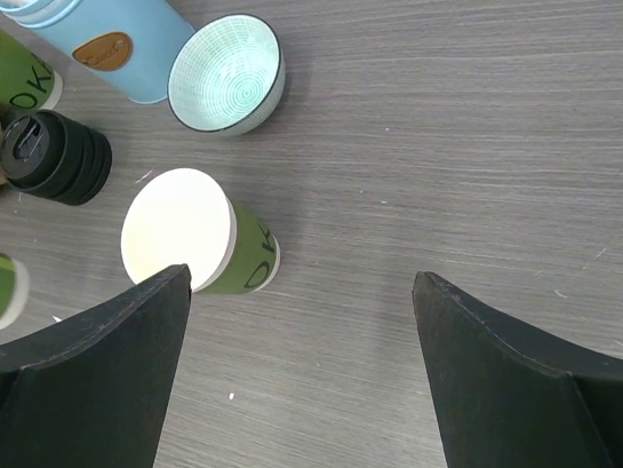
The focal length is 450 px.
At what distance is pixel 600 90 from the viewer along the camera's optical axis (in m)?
0.325

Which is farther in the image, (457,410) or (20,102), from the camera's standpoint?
(20,102)

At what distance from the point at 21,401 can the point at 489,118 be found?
358 millimetres

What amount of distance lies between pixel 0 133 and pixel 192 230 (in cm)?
36.3

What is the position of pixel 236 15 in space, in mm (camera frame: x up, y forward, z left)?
(193, 390, 67)

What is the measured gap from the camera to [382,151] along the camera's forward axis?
376 millimetres

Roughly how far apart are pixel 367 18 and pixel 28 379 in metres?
0.419

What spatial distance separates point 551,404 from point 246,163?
0.380 m

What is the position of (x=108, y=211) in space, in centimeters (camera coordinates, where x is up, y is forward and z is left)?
(2.4, 47.2, 21.6)

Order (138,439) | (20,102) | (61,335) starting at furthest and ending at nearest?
(20,102), (138,439), (61,335)

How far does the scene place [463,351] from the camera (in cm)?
10.4

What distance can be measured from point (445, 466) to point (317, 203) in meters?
0.221

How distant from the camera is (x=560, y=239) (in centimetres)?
31.4

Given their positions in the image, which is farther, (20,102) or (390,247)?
(20,102)

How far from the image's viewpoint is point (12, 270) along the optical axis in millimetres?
350

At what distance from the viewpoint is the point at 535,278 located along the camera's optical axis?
314 mm

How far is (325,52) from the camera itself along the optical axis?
41.8 cm

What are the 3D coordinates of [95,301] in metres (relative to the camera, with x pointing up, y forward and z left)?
(-0.069, 0.452, 0.220)

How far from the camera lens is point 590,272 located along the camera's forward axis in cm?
30.3

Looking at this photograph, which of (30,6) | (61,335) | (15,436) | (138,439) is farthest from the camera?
(30,6)

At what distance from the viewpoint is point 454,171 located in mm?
351

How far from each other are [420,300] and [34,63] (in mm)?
549

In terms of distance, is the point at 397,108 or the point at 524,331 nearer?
the point at 524,331
